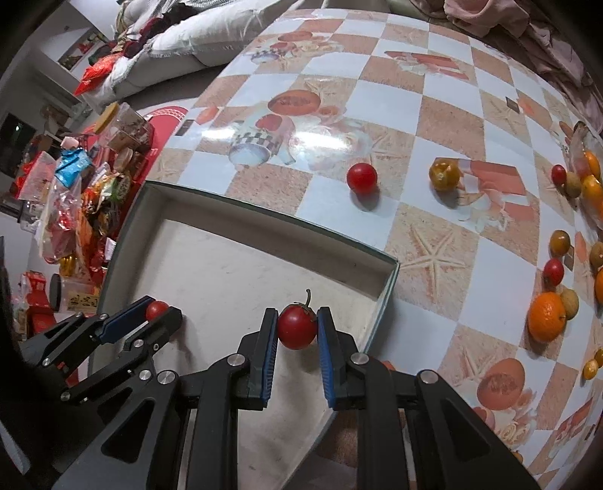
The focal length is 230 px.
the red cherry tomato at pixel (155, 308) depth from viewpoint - 14.2 centimeters
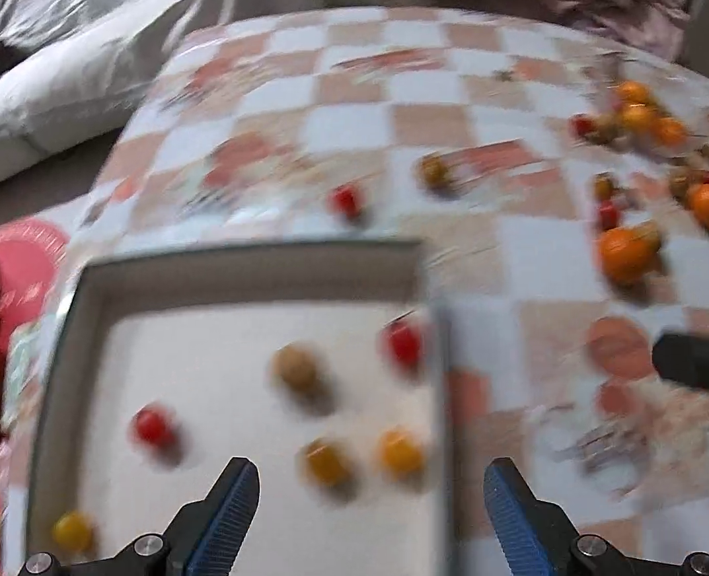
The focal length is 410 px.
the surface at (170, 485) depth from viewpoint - 17.3 centimeters
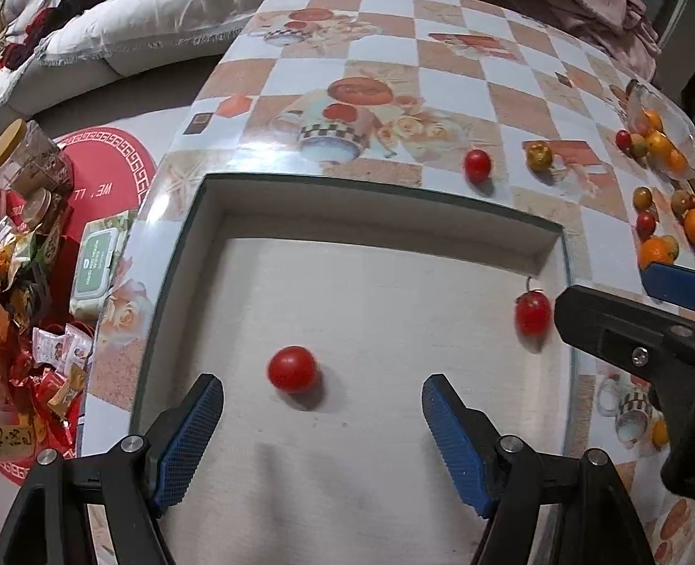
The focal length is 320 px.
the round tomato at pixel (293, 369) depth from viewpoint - 14.0 centimeters
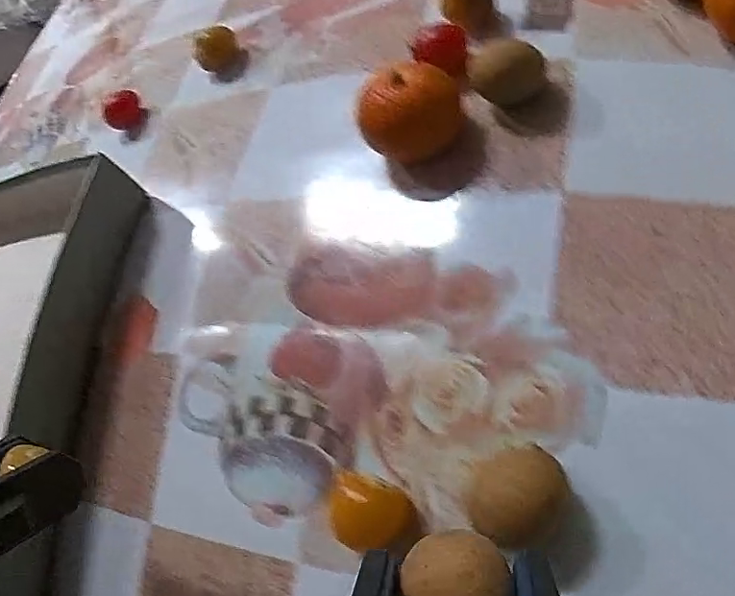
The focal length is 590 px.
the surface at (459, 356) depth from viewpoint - 17.3 centimeters
